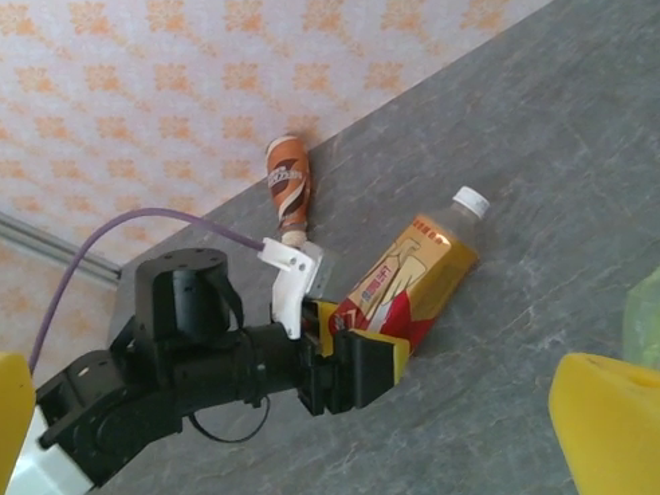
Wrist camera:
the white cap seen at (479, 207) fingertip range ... 43.2 cm.
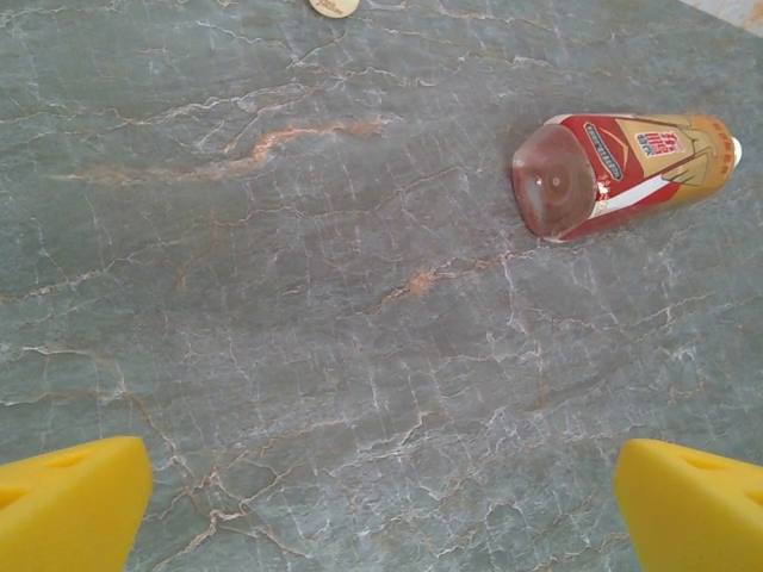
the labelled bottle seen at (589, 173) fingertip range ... 22.0 cm.
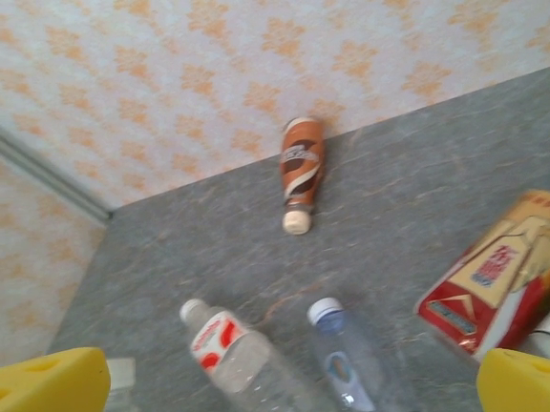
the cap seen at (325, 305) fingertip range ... 26.9 cm.
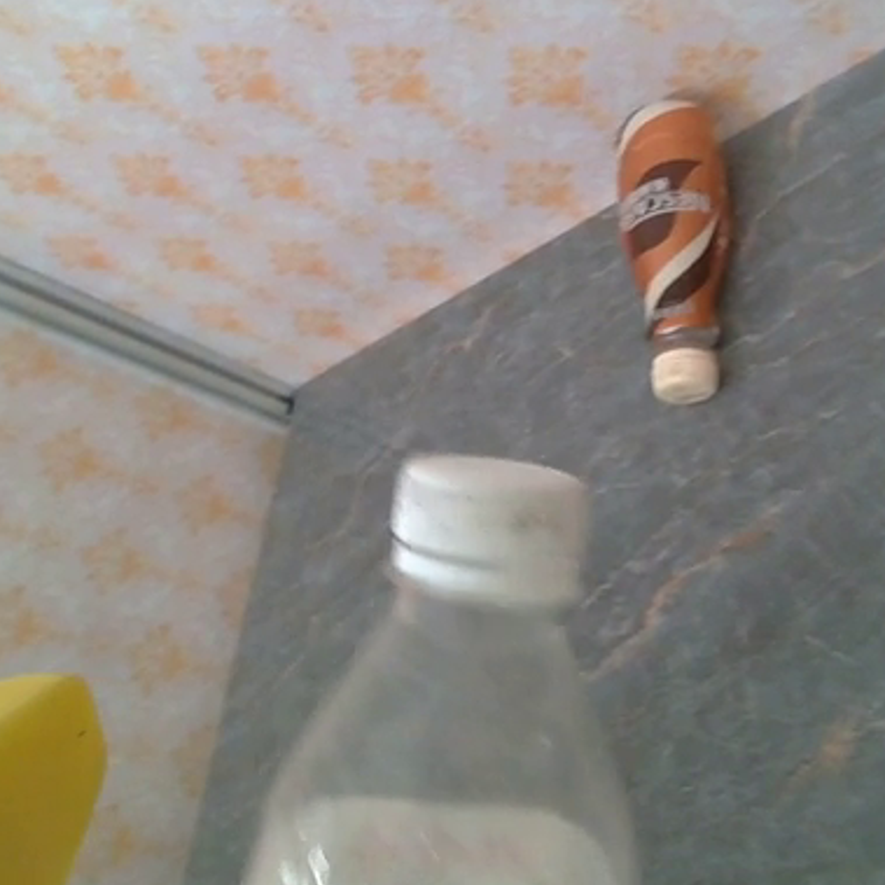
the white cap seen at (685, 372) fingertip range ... 36.5 cm.
